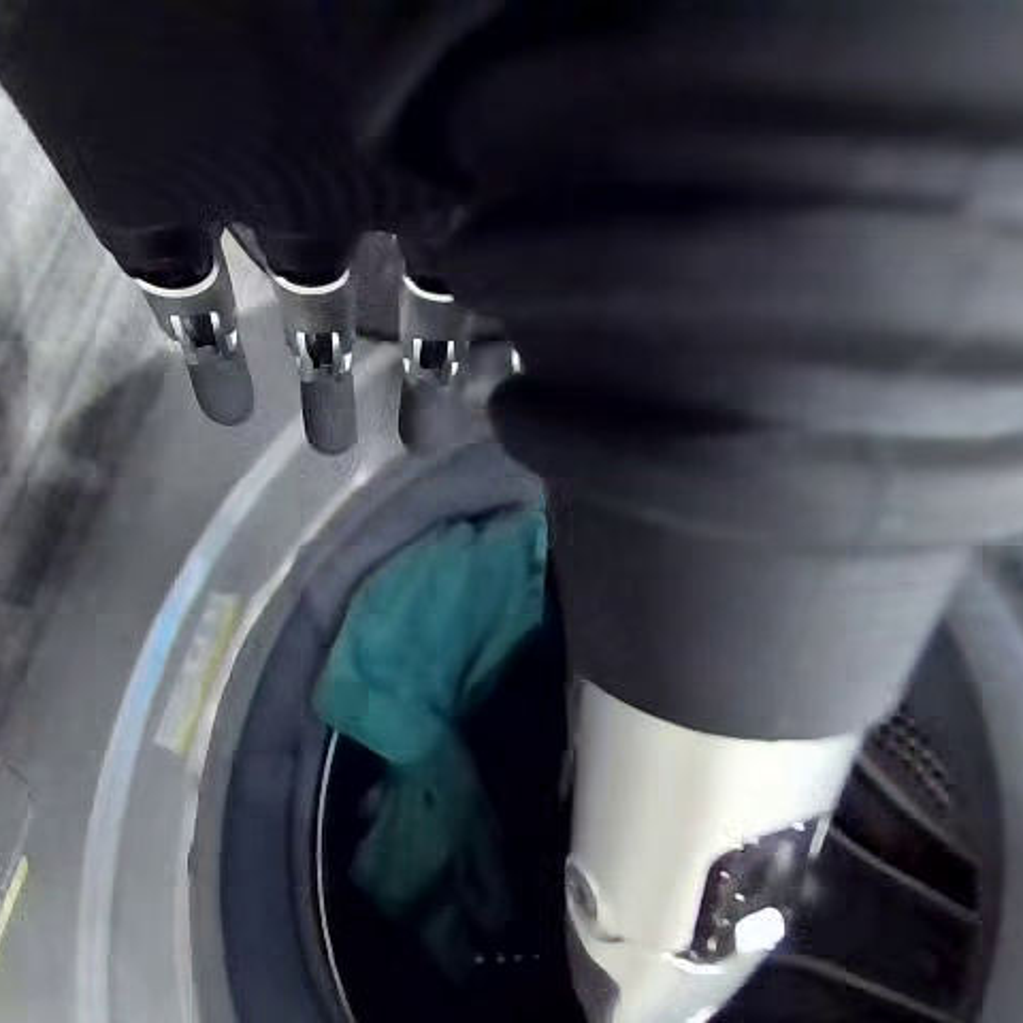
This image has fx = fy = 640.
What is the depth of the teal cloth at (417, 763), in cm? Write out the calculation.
Physical size ≈ 19.5 cm
Opposite edges: (401, 918), (442, 530)
Size in pixels = √((442 − 401)² + (918 − 530)²) = 390 px
Distance = focal length × physical size / size in pixels = 640 × 19.5 / 390 = 32.0 cm
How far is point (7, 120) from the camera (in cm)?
47.7
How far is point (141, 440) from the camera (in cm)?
55.2
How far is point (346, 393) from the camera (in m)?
0.18
